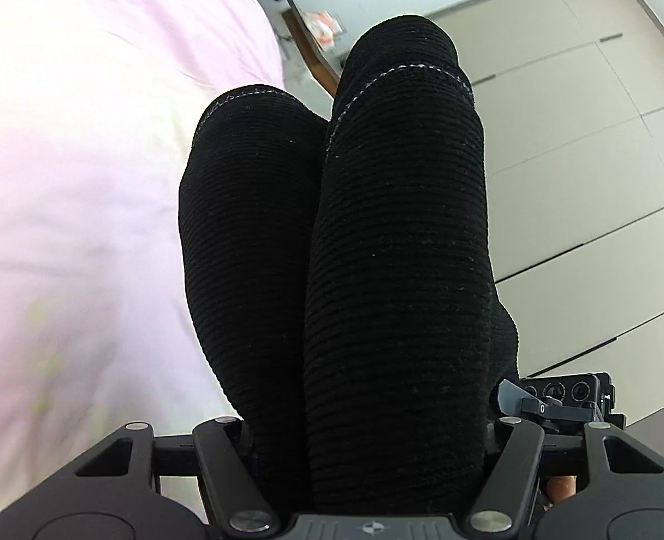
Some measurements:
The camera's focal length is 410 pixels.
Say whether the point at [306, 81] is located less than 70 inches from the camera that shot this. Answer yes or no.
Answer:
Yes
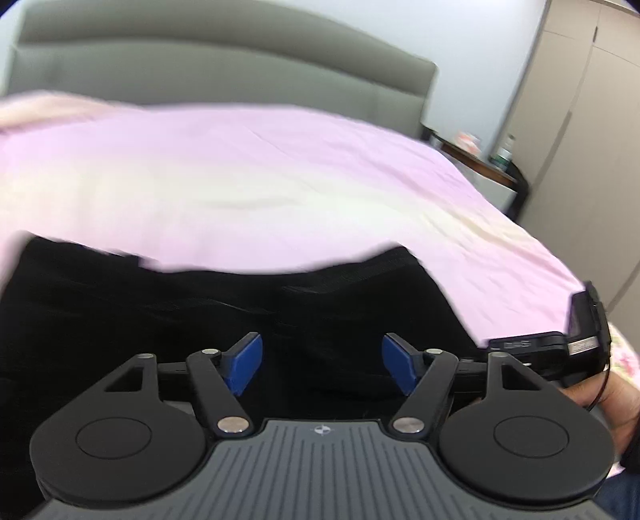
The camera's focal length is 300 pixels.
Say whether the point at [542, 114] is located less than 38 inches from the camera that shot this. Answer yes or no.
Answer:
No
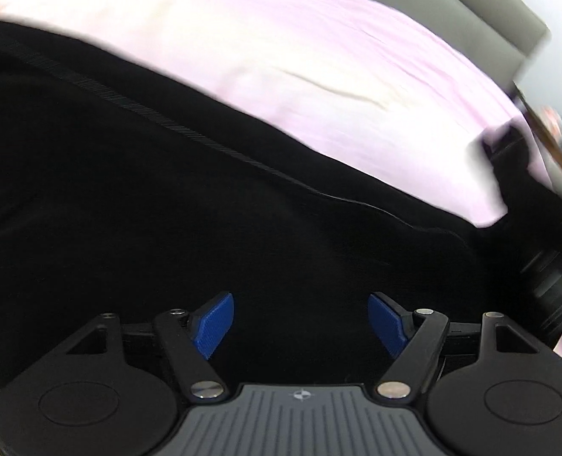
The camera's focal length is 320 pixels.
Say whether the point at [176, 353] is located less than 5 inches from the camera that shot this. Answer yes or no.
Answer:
Yes
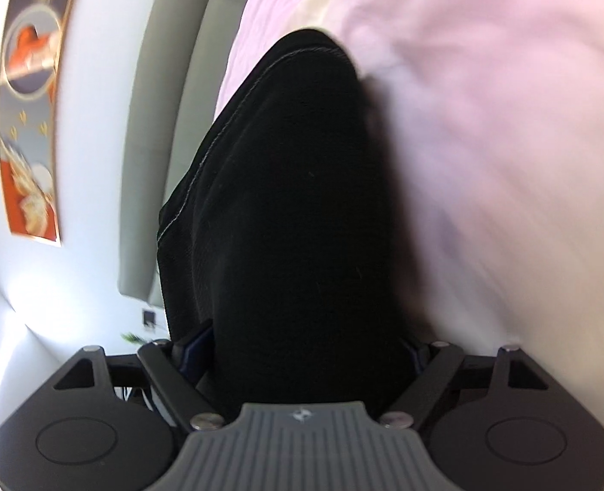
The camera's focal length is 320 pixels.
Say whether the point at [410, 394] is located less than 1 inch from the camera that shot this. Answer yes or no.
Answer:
No
